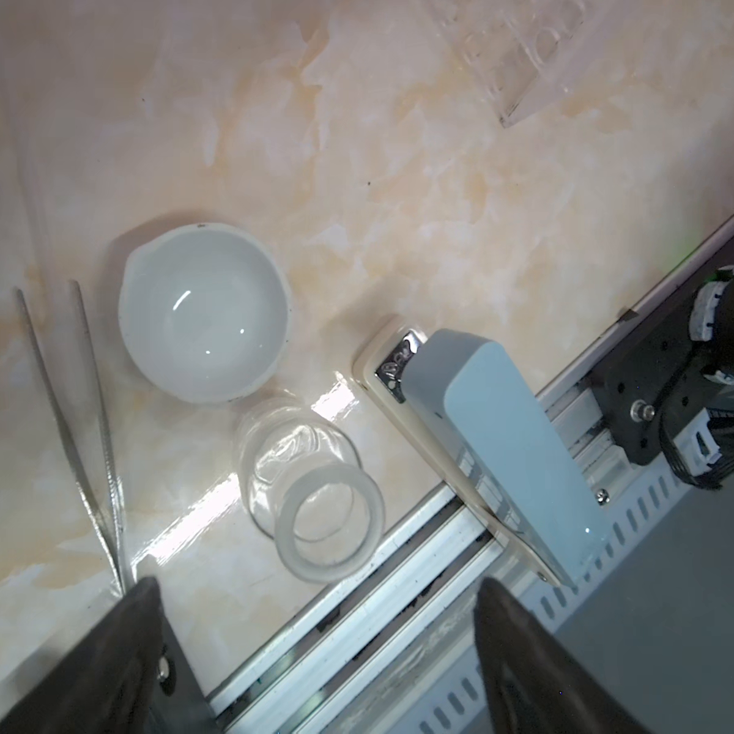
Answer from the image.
Input: By how much should the gripper move forward to bring its tips level with the small white dish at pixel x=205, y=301? Report lengths in cm. Leave out the unit.
Output: 10.0
Input: How far do the fingertips need to slide left or right to match up with the small white dish? Report lengths in cm.
Output: 4.3 to the left
Input: Please tell me how far I should go up or down in the gripper frame to center on the small white dish. Report lengths in cm.
Output: 3.4 up
